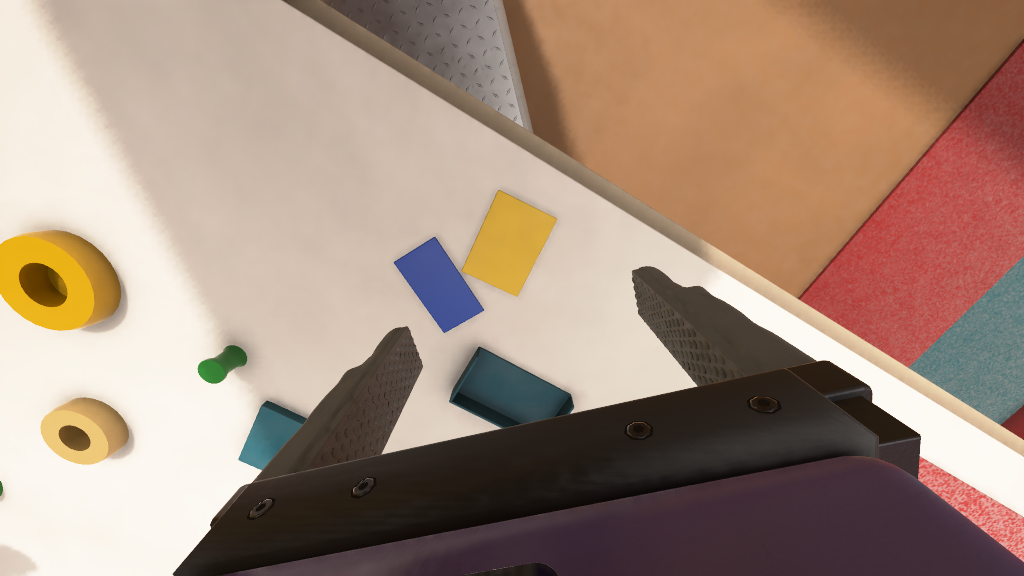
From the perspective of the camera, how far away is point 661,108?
38.82 inches

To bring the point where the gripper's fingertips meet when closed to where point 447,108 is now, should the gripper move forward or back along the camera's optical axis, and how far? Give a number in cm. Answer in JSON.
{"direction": "forward", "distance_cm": 15.4}

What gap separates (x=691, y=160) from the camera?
3.357 feet

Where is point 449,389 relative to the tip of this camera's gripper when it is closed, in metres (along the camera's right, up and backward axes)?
(-0.076, -0.100, -0.243)

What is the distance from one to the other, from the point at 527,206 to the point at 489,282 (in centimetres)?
8.6

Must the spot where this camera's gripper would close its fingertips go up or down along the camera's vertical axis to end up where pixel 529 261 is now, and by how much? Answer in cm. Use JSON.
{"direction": "up", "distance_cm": 4.3}

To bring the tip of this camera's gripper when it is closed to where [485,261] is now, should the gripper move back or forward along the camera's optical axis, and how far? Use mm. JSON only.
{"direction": "forward", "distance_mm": 194}

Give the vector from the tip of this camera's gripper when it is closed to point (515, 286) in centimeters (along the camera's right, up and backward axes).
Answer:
(-0.2, 1.8, -20.1)

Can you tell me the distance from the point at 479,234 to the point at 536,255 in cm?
6.0

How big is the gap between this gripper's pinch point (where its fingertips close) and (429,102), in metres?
0.252

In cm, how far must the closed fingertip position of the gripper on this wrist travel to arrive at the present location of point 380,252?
24.6

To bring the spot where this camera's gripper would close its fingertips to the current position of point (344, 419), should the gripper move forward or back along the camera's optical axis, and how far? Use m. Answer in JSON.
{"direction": "back", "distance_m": 0.067}

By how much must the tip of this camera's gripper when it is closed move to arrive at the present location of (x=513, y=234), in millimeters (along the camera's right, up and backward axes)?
(-4, 69, -185)

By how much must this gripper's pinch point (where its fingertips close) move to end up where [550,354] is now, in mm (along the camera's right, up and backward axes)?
(37, -57, -227)

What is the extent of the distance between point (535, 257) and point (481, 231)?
5.9cm

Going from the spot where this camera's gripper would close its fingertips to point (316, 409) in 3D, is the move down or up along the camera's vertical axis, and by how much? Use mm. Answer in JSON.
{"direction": "down", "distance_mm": 25}

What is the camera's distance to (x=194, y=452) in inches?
18.25

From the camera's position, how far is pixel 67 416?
0.425m

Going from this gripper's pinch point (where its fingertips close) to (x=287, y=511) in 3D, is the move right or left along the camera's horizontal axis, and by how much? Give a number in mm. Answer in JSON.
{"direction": "left", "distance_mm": 46}

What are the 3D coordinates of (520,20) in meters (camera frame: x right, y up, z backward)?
(0.021, 0.665, -0.933)
